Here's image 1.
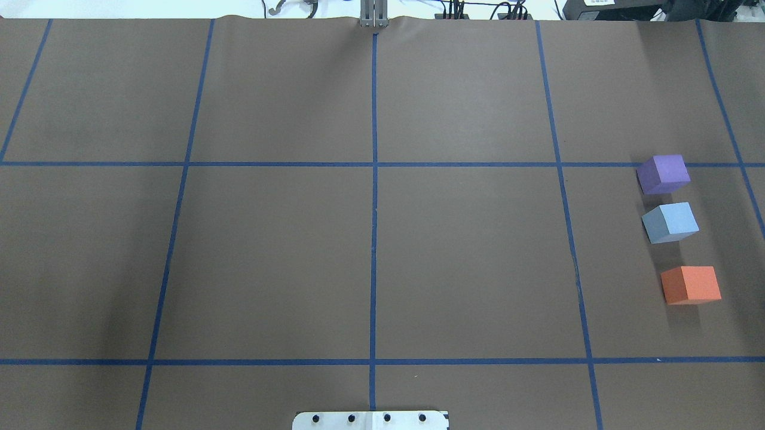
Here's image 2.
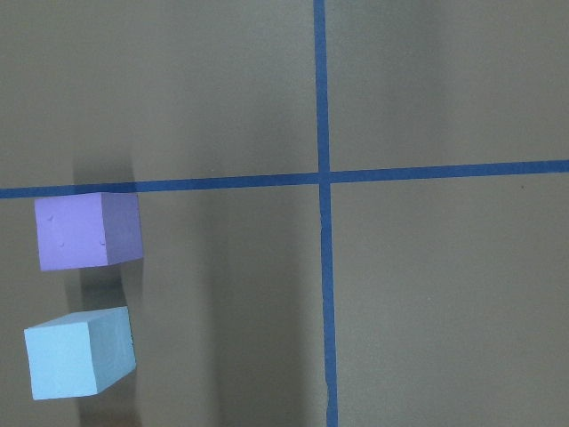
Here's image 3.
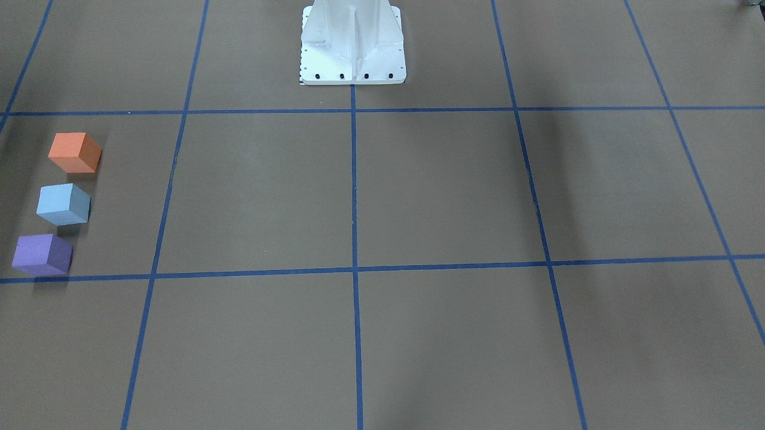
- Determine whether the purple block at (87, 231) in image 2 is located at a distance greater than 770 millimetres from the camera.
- No.
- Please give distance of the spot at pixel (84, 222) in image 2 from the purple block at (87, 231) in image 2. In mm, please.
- 8 millimetres.
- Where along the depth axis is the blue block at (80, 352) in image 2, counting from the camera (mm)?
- 333 millimetres.
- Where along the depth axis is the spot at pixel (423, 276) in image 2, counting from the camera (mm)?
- 356 millimetres.
